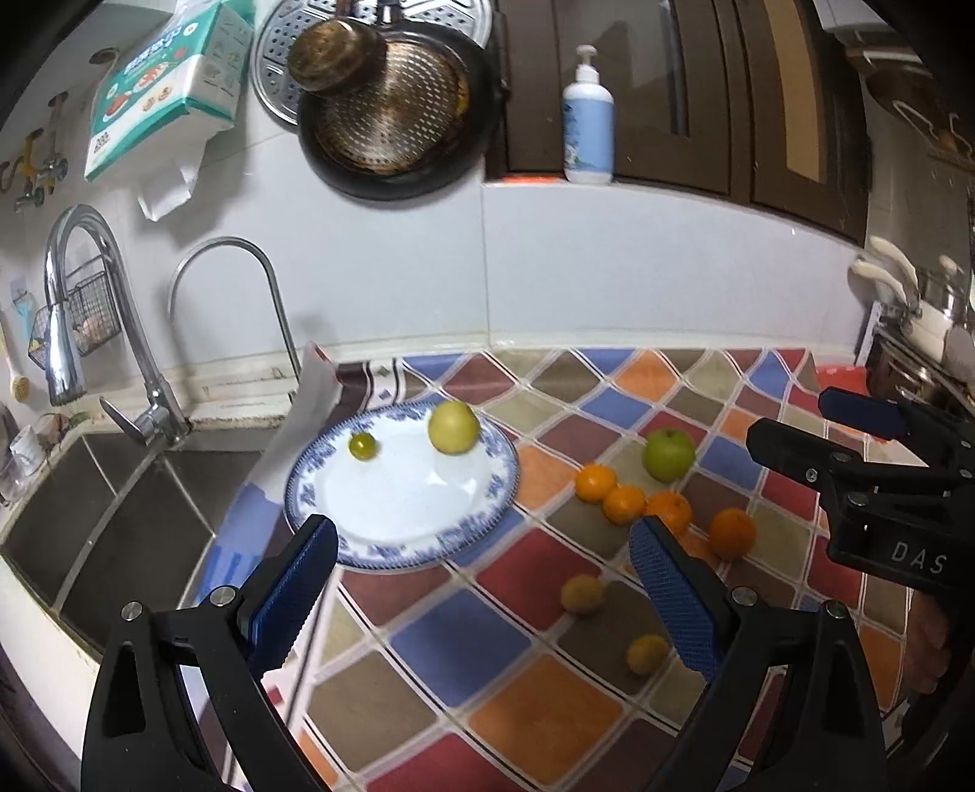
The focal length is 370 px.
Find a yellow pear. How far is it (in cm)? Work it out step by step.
Location: (452, 426)
Opposite edges: (434, 410), (472, 448)
Span in pixels = sqrt((472 - 434)^2 + (448 - 410)^2) = 54 px
Physical span ≈ 5.1 cm
Distance = focal length * physical span / span in pixels = 370 * 5.1 / 54 = 34.9 cm
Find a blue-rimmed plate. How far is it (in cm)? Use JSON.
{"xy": [481, 517], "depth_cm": 28.6}
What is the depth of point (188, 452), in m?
0.419
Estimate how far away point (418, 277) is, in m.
0.427
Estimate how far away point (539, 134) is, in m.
0.378
